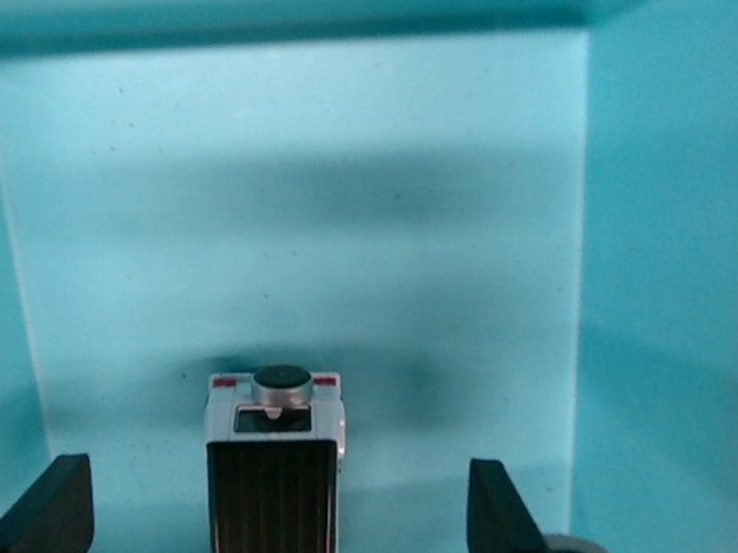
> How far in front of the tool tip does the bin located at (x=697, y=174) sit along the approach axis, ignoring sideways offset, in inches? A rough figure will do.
About 1in
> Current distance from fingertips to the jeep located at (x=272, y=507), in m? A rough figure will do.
About 0.05m
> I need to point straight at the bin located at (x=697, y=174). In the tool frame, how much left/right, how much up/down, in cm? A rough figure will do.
Right 12cm, then up 8cm
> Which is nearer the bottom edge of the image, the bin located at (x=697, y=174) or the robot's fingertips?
The robot's fingertips
